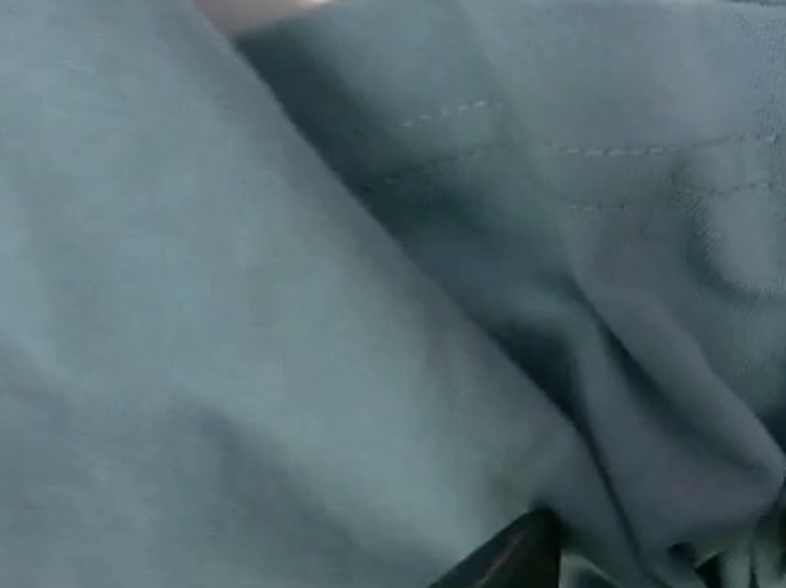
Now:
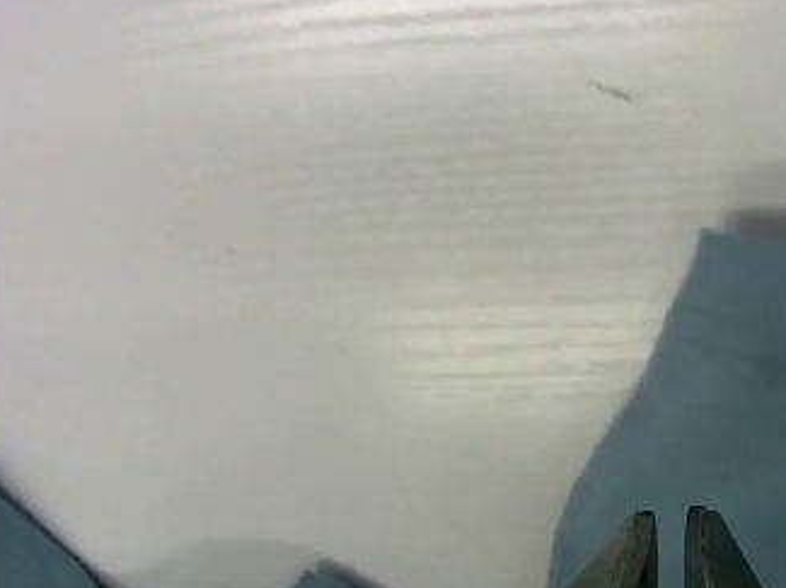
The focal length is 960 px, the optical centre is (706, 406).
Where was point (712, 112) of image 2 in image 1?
out of view
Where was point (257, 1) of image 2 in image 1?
out of view
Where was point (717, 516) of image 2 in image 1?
on the gripper
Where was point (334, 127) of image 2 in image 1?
out of view
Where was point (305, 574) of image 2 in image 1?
out of view
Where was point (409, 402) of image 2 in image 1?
out of view
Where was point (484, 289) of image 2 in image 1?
out of view
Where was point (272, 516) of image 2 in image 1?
out of view
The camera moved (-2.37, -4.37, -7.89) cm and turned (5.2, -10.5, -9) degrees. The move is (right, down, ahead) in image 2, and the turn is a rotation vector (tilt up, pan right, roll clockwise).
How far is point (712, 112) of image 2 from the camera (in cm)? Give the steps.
In image 1: out of view, so can't triangulate
Depth by eye ≈ 17.9 cm
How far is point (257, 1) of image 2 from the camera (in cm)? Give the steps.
In image 1: out of view, so can't triangulate
Depth by eye ≈ 18.2 cm
